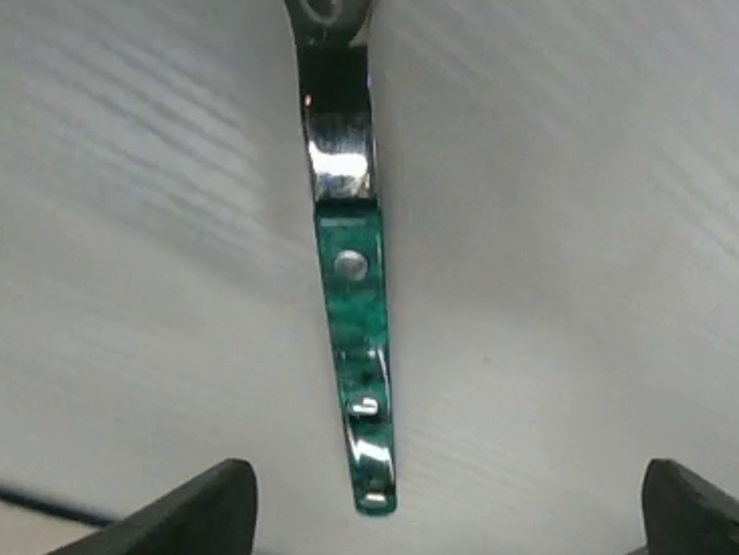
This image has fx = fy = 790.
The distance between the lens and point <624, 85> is 133 millimetres.
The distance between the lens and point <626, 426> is 202 millimetres.
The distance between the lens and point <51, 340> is 181 millimetres.
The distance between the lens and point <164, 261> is 164 millimetres.
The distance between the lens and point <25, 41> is 133 millimetres.
